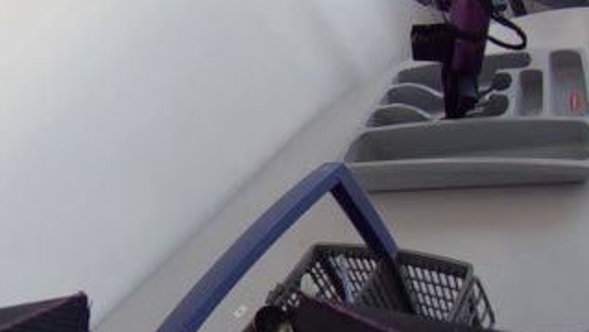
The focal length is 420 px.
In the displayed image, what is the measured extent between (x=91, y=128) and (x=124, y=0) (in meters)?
0.246

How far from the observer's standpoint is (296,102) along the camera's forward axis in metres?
0.914

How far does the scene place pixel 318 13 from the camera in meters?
0.950

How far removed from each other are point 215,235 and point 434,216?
1.279 ft

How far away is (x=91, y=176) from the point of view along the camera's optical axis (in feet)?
2.139

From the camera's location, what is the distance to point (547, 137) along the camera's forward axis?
0.433m

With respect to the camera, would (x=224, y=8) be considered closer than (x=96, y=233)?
No

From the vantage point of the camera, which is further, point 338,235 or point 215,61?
point 215,61

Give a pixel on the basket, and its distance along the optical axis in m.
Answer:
(394, 281), 0.301 m

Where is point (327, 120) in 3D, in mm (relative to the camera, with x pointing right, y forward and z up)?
(71, 875, 94)

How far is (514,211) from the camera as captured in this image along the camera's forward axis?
416 millimetres

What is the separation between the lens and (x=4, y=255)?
56.0 centimetres

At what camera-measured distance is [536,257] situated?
1.163ft

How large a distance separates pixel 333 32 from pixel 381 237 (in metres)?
0.786

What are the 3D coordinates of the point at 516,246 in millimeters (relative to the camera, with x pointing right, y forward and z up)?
(230, 379, -74)

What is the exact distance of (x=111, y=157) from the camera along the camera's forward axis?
67.4 centimetres

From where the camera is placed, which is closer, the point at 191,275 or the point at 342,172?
the point at 342,172

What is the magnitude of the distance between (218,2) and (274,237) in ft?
2.280
